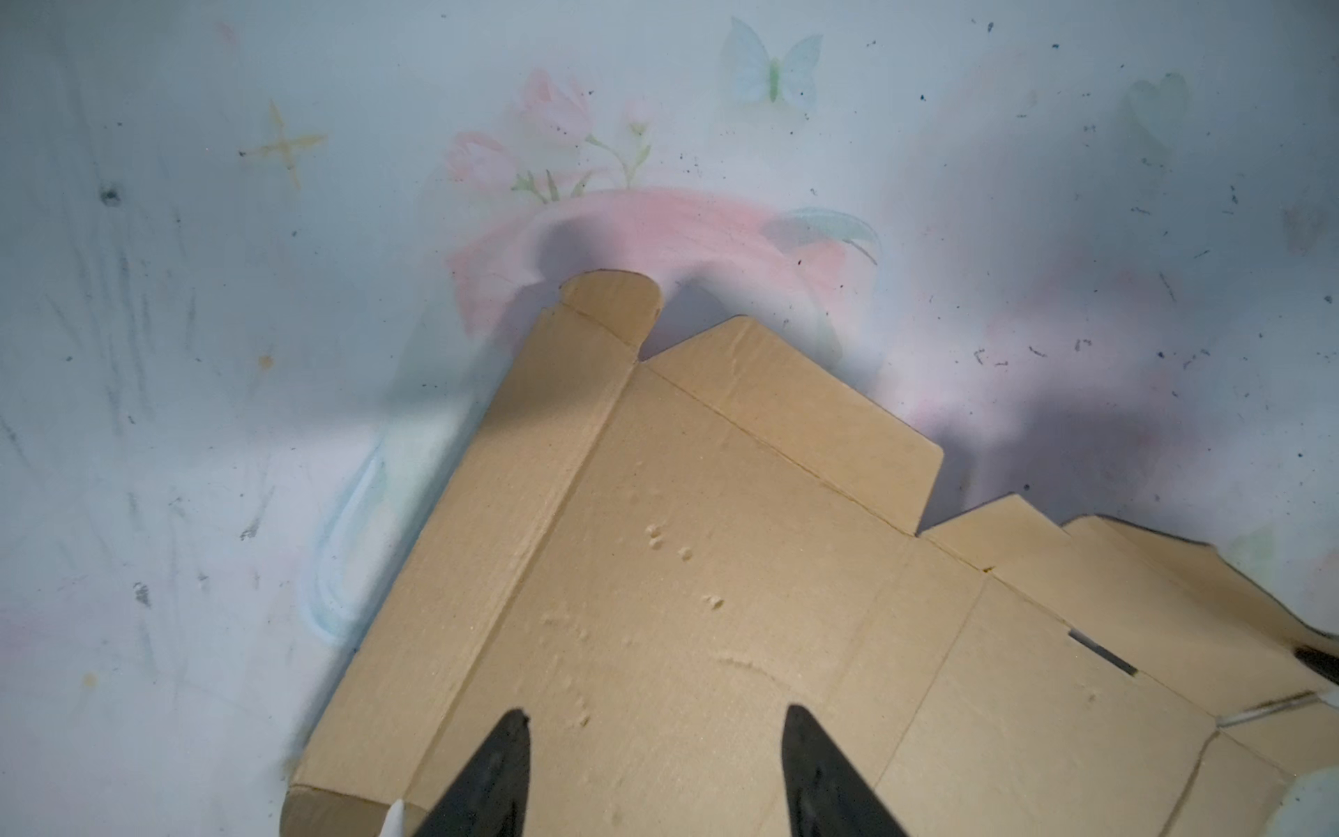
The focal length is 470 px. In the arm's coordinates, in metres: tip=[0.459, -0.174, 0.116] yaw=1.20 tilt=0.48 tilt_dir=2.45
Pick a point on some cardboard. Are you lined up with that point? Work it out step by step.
Cardboard: at (671, 568)
Where the gripper would land: (607, 586)
Offset right in the picture ≈ 0.027 m
Offset up in the picture ≈ 0.006 m
Picture right, in the arm's axes = (cos(yaw), sin(yaw)) = (cos(1.20), sin(1.20)) = (0.362, 0.932)
Picture up, in the arm's axes = (-sin(yaw), cos(yaw)) = (-0.932, 0.362)
Move = offset right · picture right + offset up · picture up = 0.027 · (0.362, 0.932) + 0.006 · (-0.932, 0.362) = (0.004, 0.027) m
Goal = tip + move = (0.459, -0.174) + (0.004, 0.027) = (0.463, -0.147) m
Distance to move = √(0.004² + 0.027²) = 0.027 m
Lined up (within 0.02 m)? 0.027 ≥ 0.02, so no
